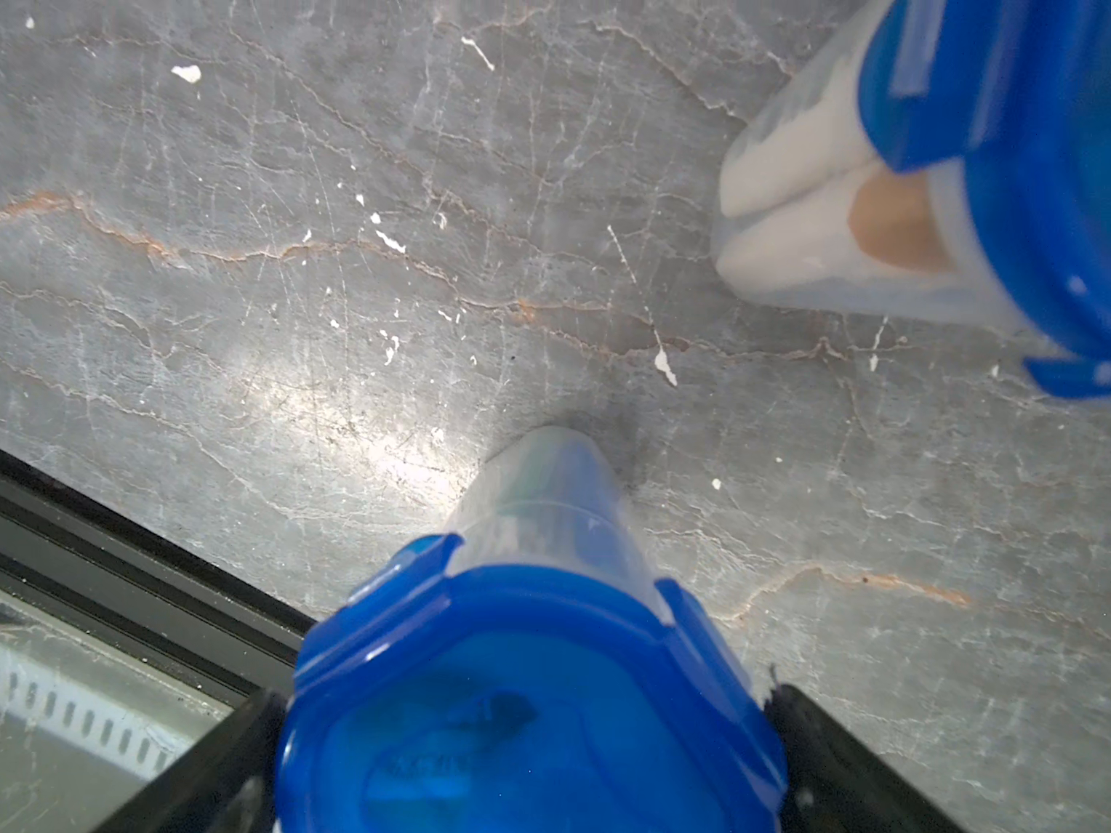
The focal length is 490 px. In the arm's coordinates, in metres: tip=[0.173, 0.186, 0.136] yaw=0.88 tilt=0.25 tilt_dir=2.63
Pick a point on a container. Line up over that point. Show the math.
Container: pixel (990, 165)
Where the gripper would land: (531, 712)
Gap right in the picture ≈ 0.055 m
Gap up in the picture ≈ 0.087 m
Picture right, in the arm's axes = (cos(yaw), sin(yaw)) = (cos(0.88), sin(0.88)) = (0.637, 0.771)
Picture up, in the arm's axes = (-sin(yaw), cos(yaw)) = (-0.771, 0.637)
Move = gap right × picture right + gap up × picture up = 0.055 × (0.637, 0.771) + 0.087 × (-0.771, 0.637) = (-0.032, 0.098) m
Target = tip + move = (0.173, 0.186) + (-0.032, 0.098) = (0.141, 0.284) m
Distance to move = √((-0.032)² + 0.098²) = 0.103 m
Lined up to begin with (within 0.02 m)? 0.103 ≥ 0.02, so no
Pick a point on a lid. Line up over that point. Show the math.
Lid: pixel (1083, 98)
Where the gripper would land: (531, 712)
Gap right in the picture ≈ 0.062 m
Gap up in the picture ≈ 0.093 m
Picture right, in the arm's axes = (cos(yaw), sin(yaw)) = (cos(0.88), sin(0.88)) = (0.637, 0.771)
Picture up, in the arm's axes = (-sin(yaw), cos(yaw)) = (-0.771, 0.637)
Move = gap right × picture right + gap up × picture up = 0.062 × (0.637, 0.771) + 0.093 × (-0.771, 0.637) = (-0.032, 0.107) m
Target = tip + move = (0.173, 0.186) + (-0.032, 0.107) = (0.141, 0.293) m
Distance to move = √((-0.032)² + 0.107²) = 0.112 m
Lined up to begin with (within 0.02 m)? 0.112 ≥ 0.02, so no
